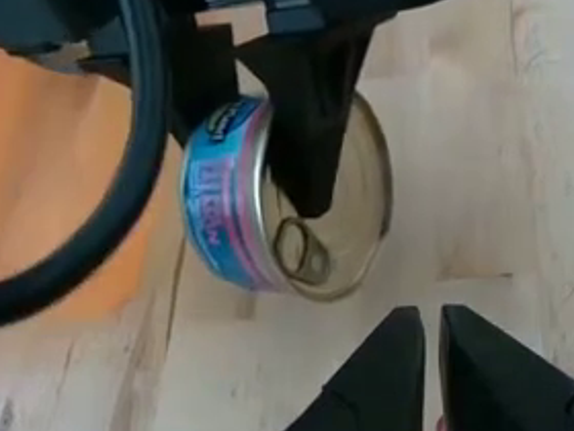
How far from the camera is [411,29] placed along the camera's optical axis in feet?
1.21

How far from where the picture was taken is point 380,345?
8.7 cm

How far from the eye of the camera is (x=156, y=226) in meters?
0.37

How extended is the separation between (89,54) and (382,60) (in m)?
0.17

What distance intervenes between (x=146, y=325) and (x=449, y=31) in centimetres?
22.3

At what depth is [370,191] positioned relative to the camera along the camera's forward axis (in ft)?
0.89

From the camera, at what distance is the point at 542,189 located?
11.53 inches

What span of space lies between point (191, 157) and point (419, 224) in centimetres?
11.8

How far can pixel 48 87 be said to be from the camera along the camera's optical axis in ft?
1.50

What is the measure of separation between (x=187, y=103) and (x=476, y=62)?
0.545 ft

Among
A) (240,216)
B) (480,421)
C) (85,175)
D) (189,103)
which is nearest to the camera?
(480,421)

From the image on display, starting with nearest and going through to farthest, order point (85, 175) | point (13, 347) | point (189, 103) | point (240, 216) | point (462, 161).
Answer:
1. point (240, 216)
2. point (189, 103)
3. point (462, 161)
4. point (13, 347)
5. point (85, 175)

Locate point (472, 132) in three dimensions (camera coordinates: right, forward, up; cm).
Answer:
(9.3, 32.2, 4.1)

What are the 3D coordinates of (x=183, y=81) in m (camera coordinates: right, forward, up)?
(-0.037, 0.254, 0.050)

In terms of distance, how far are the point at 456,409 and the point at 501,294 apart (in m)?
0.20

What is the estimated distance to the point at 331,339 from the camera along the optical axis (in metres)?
0.30

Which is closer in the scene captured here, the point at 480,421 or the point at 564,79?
the point at 480,421

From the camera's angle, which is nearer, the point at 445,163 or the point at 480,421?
the point at 480,421

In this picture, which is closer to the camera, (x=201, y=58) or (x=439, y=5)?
(x=201, y=58)

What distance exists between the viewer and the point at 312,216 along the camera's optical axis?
0.810ft

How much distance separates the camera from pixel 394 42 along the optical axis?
1.211 ft

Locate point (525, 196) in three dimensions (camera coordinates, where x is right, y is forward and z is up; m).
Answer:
(0.110, 0.295, 0.009)

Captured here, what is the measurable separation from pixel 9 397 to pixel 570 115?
12.20 inches
